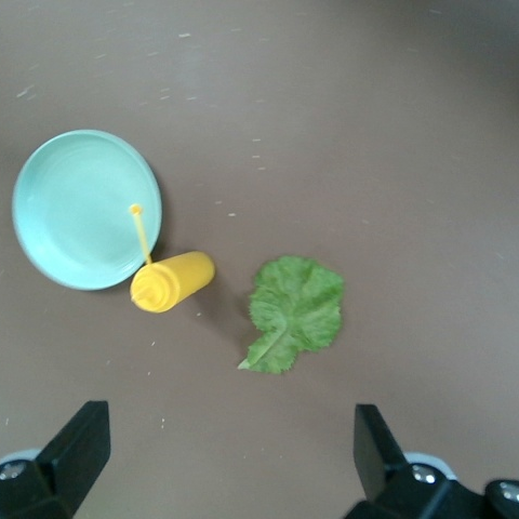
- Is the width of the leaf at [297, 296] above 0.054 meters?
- Yes.
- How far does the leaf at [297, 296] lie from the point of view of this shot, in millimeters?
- The depth is 514 millimeters.
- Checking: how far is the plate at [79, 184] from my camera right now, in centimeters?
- That's 54.2 centimeters.
